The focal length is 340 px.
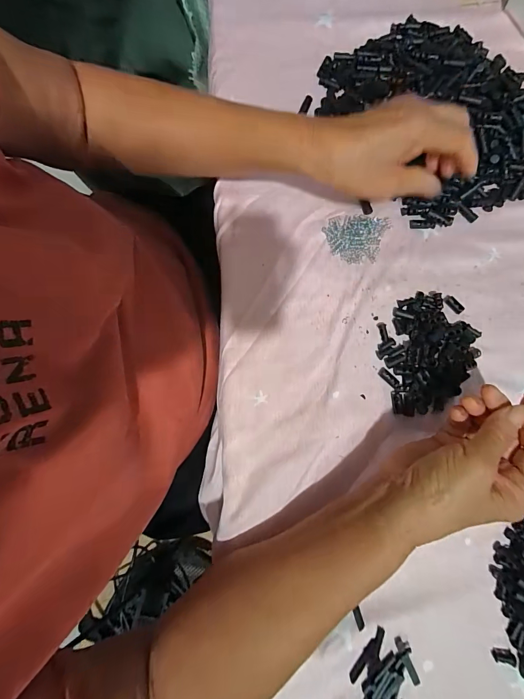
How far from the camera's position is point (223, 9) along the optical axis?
38.4 cm

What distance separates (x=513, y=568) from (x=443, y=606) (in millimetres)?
68

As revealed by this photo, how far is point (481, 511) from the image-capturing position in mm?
224

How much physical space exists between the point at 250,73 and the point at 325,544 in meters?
0.488

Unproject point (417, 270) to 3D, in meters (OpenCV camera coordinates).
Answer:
(0.163, -0.083, 0.328)

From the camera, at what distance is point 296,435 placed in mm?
318

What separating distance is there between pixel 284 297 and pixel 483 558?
292mm

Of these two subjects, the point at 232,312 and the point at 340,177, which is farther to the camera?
the point at 232,312

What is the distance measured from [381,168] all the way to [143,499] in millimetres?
323

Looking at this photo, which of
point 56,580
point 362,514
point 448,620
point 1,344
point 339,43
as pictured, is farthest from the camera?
point 339,43

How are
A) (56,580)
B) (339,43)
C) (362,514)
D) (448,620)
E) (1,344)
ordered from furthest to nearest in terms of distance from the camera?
(339,43)
(448,620)
(362,514)
(56,580)
(1,344)

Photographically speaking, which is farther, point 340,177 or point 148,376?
point 148,376

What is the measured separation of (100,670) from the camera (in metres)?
0.254

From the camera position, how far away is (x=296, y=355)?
32.8 cm

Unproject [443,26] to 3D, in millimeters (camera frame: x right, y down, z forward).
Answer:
(215, -381, 347)

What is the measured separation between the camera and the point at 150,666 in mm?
262

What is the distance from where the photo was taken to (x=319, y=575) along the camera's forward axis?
0.810 ft

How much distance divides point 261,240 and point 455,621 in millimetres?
381

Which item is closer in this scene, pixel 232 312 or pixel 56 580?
pixel 56 580

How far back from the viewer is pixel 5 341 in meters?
0.201

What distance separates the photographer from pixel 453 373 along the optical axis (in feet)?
0.996

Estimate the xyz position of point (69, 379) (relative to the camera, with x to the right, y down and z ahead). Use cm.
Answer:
(-11.8, 1.6, 23.4)

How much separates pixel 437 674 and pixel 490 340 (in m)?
0.284
